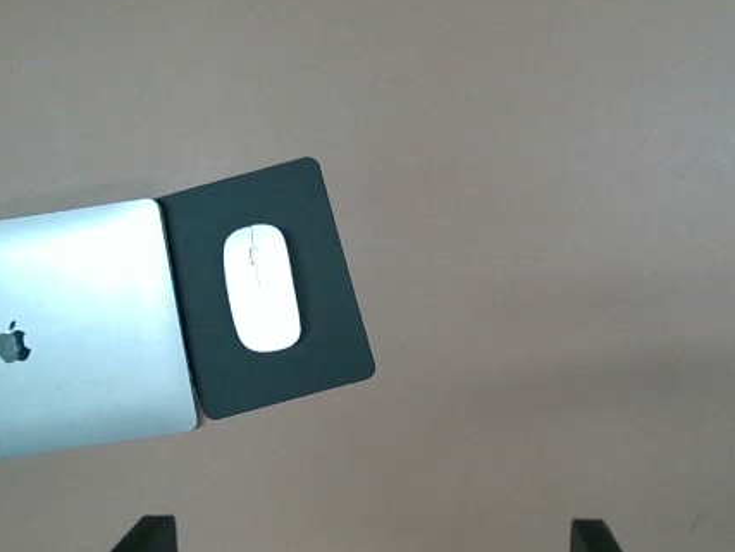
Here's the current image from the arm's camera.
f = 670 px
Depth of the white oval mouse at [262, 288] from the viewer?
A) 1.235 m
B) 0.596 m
B)
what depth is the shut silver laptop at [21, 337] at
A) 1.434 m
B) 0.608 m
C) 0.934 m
B)
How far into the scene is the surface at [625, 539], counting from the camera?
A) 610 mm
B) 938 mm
A)
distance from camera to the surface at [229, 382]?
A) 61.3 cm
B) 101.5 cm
A)
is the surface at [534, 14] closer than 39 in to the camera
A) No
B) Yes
B)
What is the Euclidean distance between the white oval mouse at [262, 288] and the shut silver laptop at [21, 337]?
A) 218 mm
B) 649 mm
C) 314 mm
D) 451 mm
A)
